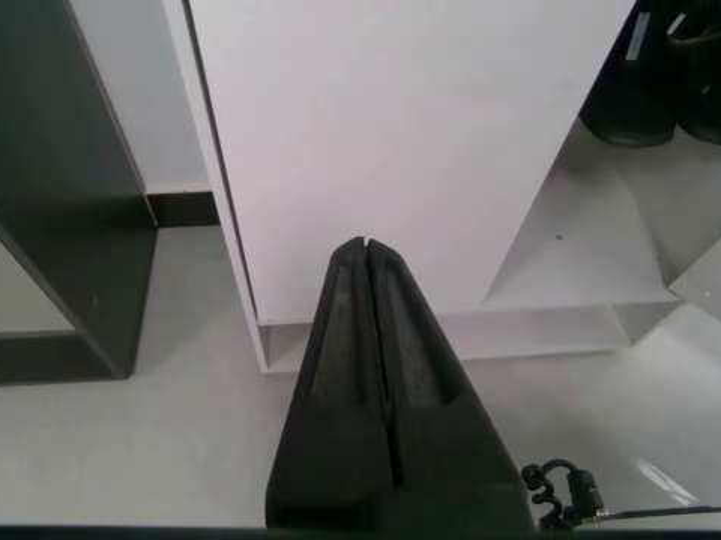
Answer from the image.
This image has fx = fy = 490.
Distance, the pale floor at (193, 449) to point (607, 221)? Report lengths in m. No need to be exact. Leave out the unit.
0.48
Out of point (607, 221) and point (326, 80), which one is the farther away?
point (607, 221)
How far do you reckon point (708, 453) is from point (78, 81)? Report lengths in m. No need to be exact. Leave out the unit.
0.71
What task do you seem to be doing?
I may be about to open or close a cabinet door, but a single photo doesn't make that certain.
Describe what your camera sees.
My closed black gripper points toward a white cabinet panel standing just above a pale floor. To the right is an open white compartment with dark items, possibly shoes, at the top. A dark grey piece of furniture stands on the left, and a small black object with a cable is near the bottom right.
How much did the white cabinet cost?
I can't tell from a photo.
